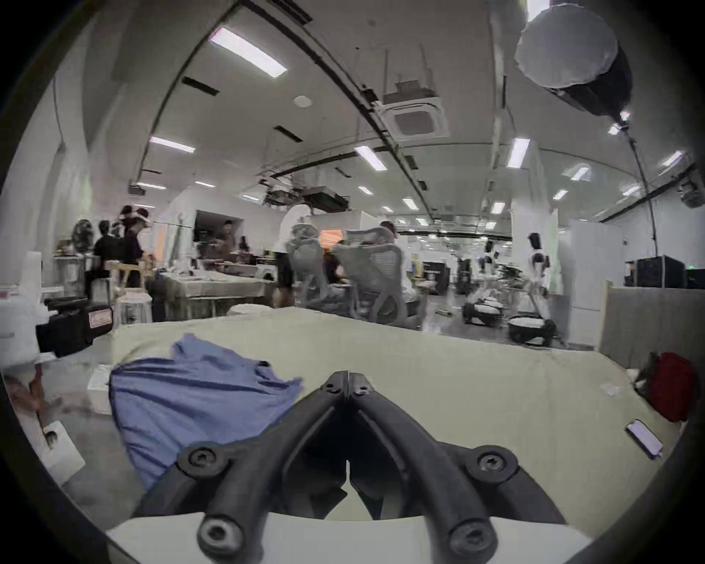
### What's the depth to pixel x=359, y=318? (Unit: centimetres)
137 centimetres

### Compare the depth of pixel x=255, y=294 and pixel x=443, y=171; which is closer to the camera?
pixel x=255, y=294

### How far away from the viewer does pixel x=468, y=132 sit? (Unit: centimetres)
397 centimetres

